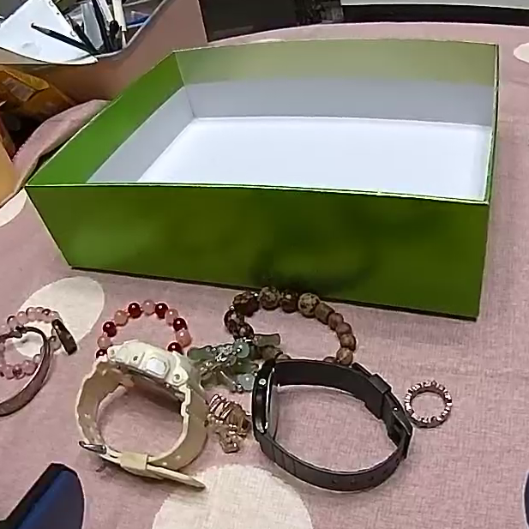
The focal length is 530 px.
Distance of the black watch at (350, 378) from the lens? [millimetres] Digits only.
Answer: 237
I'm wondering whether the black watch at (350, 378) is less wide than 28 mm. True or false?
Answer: false
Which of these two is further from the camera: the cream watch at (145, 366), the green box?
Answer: green box
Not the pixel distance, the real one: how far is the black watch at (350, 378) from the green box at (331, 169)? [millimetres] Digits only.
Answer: 189
